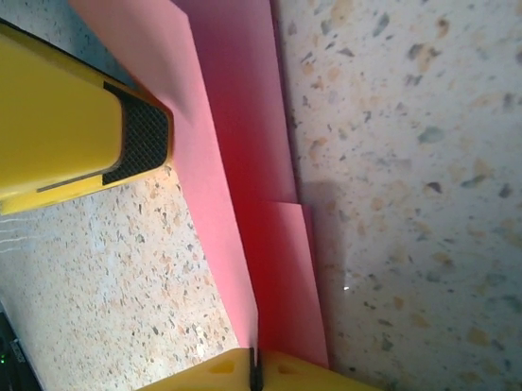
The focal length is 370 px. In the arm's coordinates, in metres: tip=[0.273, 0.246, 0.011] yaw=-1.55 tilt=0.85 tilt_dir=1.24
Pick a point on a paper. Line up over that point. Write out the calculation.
Paper: at (230, 190)
Where the gripper would land: (271, 359)
Error right in the image ≈ -0.002 m
Error up in the image ≈ 0.045 m
Image right, in the arm's axes = (cos(yaw), sin(yaw)) = (cos(-1.55), sin(-1.55)) = (0.021, -1.000)
Image up, in the arm's axes = (-sin(yaw), cos(yaw)) = (1.000, 0.021)
Move = error right × image right + error up × image up = -0.002 × (0.021, -1.000) + 0.045 × (1.000, 0.021) = (0.045, 0.003) m
Goal = tip + move = (0.273, 0.246) + (0.045, 0.003) = (0.318, 0.249) m
Length of the move = √(0.045² + 0.003²) = 0.045 m
Lined up already (within 0.02 m)? 0.045 ≥ 0.02, so no
